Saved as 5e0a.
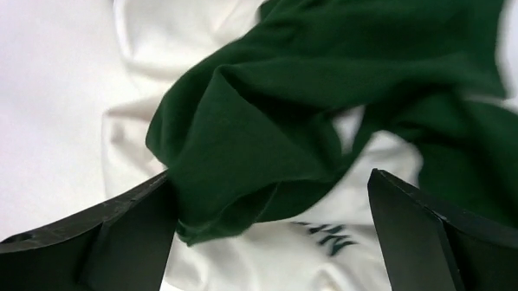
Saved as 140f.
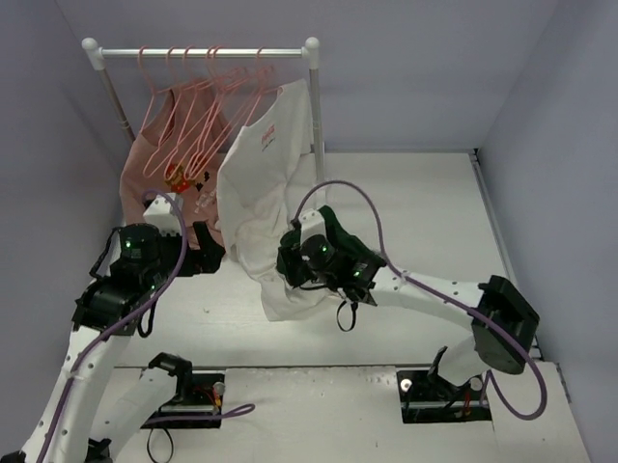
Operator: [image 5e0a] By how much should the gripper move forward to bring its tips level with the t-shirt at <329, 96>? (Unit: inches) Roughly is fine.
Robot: 2 inches
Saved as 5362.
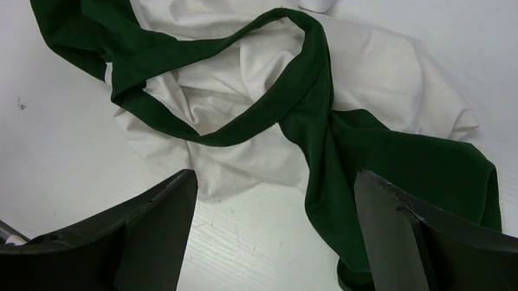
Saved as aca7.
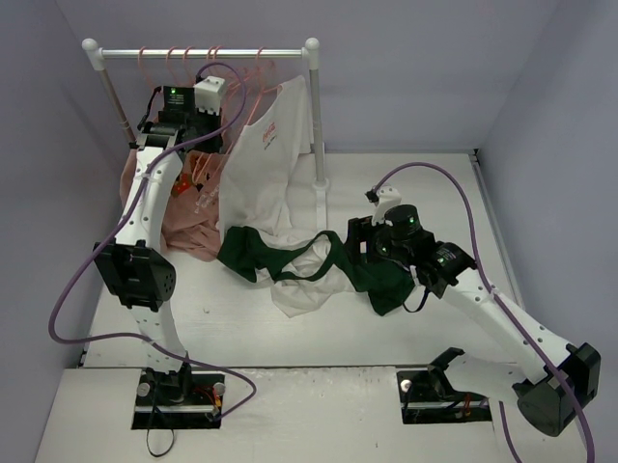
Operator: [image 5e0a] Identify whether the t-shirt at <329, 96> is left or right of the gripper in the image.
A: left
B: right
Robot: B
